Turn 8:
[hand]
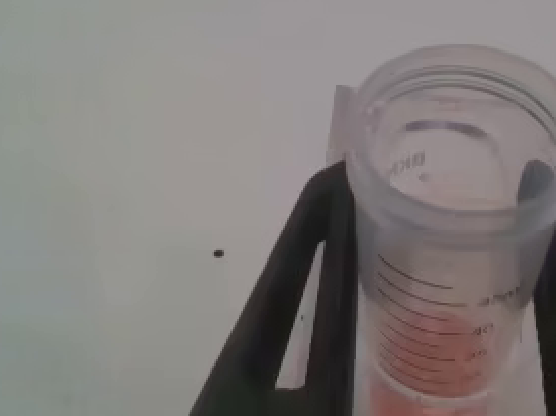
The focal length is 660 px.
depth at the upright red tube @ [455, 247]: 10.0 cm
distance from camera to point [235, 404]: 8.0 cm
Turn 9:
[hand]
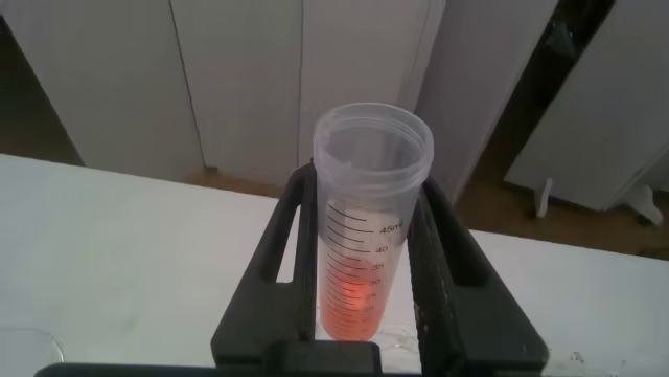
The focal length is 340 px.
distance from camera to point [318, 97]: 101.3 cm
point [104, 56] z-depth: 98.1 cm
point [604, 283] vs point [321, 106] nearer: point [604, 283]
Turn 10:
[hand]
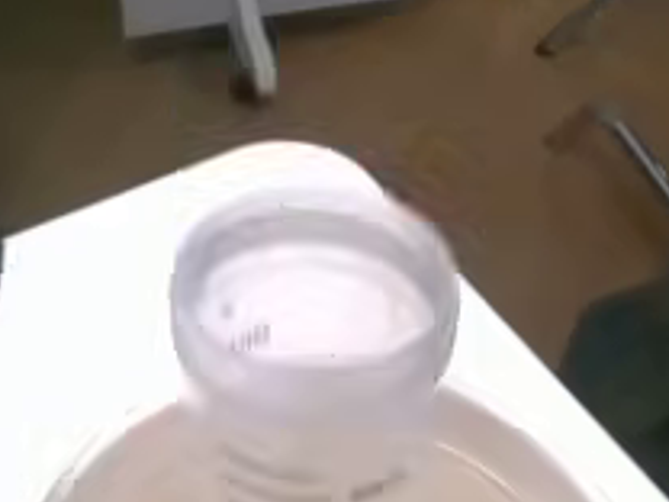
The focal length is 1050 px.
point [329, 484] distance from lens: 11.5 cm
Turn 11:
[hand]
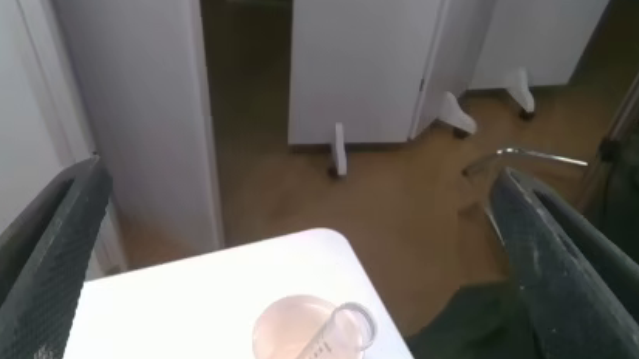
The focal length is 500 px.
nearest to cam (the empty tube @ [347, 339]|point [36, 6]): the empty tube @ [347, 339]
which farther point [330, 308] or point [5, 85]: point [5, 85]
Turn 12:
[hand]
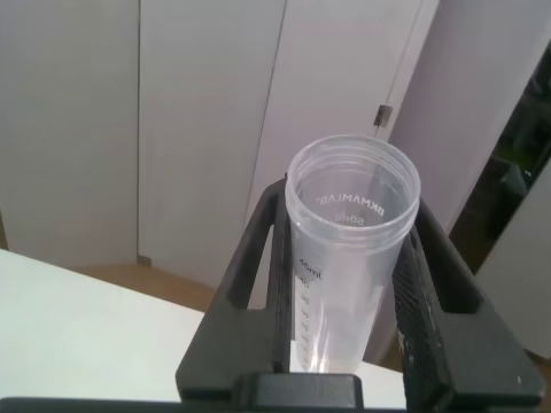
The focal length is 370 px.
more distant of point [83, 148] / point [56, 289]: point [83, 148]
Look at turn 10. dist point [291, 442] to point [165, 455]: 2.4 cm
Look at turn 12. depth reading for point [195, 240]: 135.7 cm
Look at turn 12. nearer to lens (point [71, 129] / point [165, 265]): point [71, 129]
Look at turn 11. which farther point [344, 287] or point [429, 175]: point [429, 175]
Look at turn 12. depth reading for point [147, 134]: 120.2 cm
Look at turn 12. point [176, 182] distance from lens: 126.1 cm
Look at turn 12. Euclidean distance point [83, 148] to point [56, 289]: 86.3 cm
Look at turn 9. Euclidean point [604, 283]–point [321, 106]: 81.3 cm
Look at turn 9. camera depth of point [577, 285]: 35.5 cm
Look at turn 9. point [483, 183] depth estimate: 148.4 cm
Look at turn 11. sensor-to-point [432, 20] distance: 138.2 cm
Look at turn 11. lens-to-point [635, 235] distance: 135.3 cm
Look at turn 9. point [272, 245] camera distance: 9.1 cm
